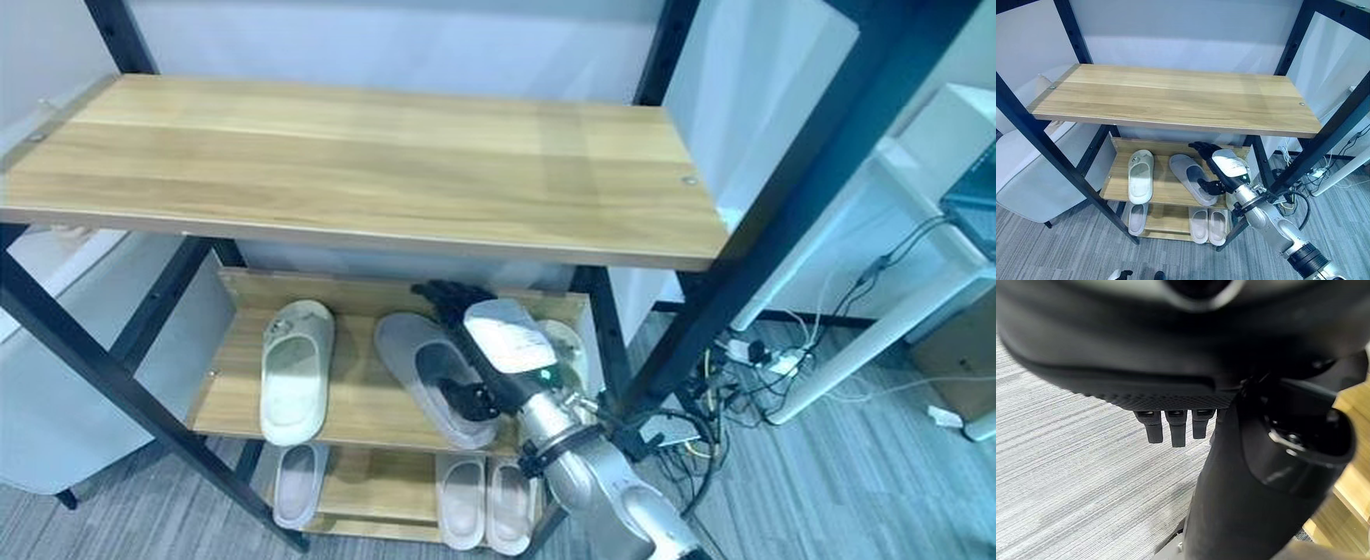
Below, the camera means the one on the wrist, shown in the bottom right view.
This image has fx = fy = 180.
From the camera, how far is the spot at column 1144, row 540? 45.2 cm.
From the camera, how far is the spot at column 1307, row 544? 11.9 cm.
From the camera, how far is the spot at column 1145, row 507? 48.7 cm.
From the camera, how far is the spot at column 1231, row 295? 4.1 cm.
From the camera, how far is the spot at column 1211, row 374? 6.1 cm.
